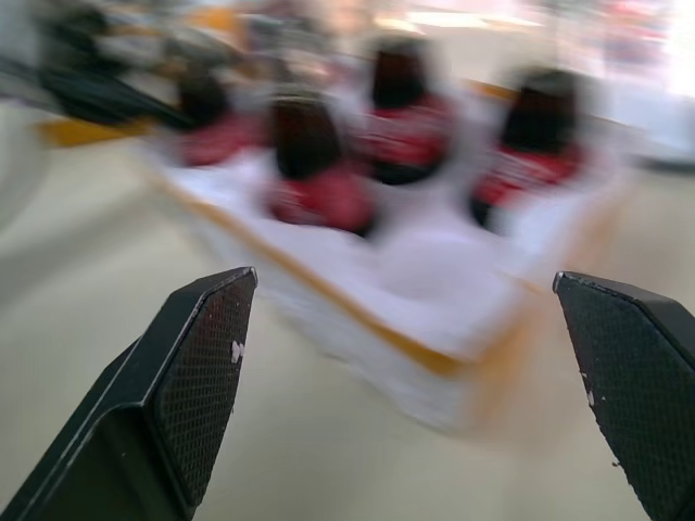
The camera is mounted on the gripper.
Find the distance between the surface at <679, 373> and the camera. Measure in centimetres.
6.3
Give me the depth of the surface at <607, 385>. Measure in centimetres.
7.9
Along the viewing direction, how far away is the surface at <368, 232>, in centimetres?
23.0
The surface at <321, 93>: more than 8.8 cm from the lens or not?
yes
